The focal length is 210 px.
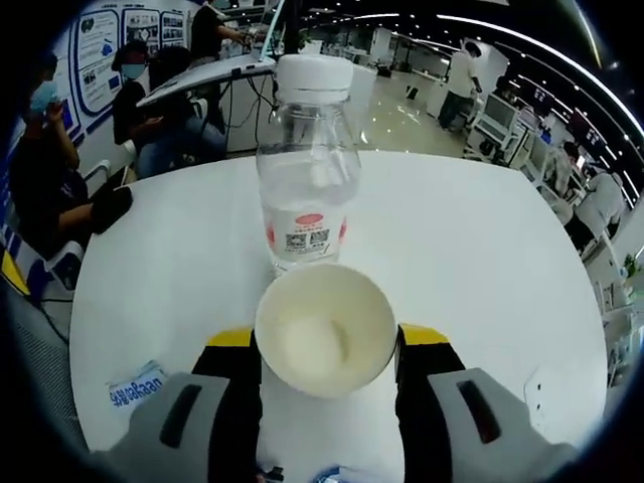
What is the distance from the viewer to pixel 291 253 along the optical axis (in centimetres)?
12.4

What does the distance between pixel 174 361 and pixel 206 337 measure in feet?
0.137

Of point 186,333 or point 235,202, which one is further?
point 235,202

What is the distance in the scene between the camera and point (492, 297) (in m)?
0.196

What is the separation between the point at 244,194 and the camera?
0.829 ft

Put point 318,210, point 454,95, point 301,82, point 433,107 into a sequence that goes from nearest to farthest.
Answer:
1. point 301,82
2. point 318,210
3. point 454,95
4. point 433,107

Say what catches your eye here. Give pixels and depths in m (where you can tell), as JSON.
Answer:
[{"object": "paper cup", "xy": [323, 326], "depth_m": 0.114}, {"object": "water bottle", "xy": [307, 182]}]

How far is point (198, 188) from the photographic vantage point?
0.253 metres

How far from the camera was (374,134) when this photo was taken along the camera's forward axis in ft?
7.119

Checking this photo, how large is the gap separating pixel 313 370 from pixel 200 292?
13.2cm

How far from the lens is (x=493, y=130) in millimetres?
1563

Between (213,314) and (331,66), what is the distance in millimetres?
192

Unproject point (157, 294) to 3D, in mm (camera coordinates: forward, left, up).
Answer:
(159, 167, -57)

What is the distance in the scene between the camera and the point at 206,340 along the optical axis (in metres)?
0.145

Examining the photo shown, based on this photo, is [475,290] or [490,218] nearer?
[475,290]

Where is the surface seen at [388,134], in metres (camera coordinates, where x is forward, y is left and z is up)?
(2.227, -0.750, 1.214)

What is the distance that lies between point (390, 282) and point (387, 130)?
258.0cm

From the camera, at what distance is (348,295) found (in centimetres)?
11.6
